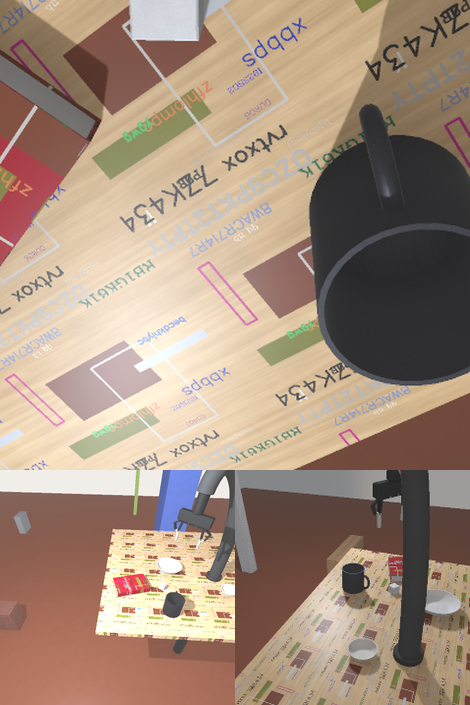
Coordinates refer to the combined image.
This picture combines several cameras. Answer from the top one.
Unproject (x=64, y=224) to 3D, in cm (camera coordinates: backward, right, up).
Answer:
(-43.0, -9.9, 0.6)

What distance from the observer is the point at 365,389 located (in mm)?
484

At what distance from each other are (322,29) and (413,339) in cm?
16.2

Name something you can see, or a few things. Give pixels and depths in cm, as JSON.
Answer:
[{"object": "mug", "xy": [412, 277], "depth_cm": 42.8}]

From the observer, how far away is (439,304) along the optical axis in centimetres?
39.9

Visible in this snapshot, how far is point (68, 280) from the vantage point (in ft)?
1.48

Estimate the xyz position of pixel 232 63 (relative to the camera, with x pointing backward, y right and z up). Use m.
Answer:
(-0.377, -0.002, 0.087)

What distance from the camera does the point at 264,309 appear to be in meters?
0.46

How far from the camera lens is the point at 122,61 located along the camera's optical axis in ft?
1.24

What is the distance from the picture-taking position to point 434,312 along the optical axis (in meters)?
0.40

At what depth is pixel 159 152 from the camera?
40.4 centimetres

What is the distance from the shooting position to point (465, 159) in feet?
1.31

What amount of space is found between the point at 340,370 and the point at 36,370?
0.650 ft

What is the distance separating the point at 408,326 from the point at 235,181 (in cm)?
12.0
